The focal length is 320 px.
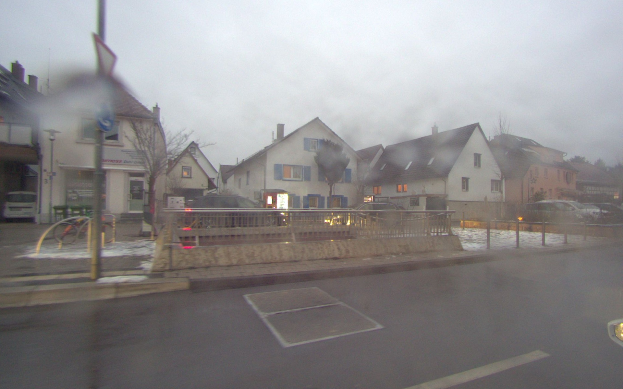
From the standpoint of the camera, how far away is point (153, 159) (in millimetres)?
12821

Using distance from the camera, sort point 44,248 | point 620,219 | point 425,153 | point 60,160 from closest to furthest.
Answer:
point 44,248, point 620,219, point 60,160, point 425,153

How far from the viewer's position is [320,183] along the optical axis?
2590 centimetres

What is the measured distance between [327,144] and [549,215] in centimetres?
1438

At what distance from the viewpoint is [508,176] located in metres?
41.7

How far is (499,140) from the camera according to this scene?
61.4 feet

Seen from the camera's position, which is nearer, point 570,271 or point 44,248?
point 570,271

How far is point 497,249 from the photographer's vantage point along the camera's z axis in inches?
346

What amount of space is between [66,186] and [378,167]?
3294cm

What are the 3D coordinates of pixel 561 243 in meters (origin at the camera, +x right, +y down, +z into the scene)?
(8.18, 1.50, 10.55)

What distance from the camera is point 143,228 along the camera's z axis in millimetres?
10298

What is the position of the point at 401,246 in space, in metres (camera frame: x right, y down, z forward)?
(2.19, 1.20, 8.01)

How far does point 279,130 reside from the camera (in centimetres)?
2990

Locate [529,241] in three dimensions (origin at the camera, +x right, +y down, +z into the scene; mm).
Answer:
(7444, 1493, 11025)

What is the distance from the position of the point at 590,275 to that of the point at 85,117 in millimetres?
9590

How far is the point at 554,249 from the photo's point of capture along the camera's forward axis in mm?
9479

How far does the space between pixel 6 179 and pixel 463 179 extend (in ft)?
120

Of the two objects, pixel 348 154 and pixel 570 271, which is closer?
pixel 570 271

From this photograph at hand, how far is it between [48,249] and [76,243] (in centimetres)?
150

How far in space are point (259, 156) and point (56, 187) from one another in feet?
42.7

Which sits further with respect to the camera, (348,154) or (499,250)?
(348,154)

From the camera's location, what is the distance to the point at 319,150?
23.9 meters

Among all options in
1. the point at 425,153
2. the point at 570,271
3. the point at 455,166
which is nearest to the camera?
the point at 570,271
